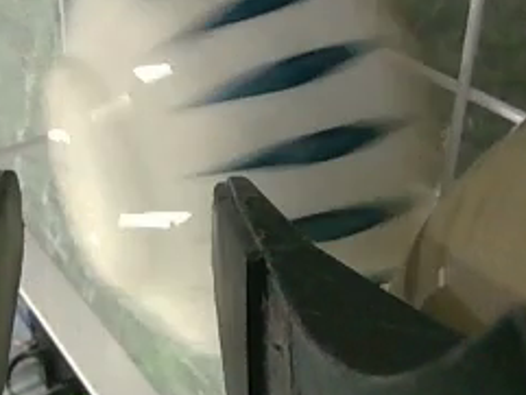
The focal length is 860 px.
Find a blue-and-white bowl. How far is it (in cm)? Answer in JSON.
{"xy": [234, 49], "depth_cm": 16.4}
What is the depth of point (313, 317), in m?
0.081
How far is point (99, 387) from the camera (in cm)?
52.3
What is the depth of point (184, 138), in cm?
16.8
